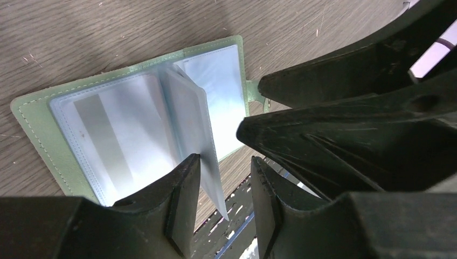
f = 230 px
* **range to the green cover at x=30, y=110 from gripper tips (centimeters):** 11
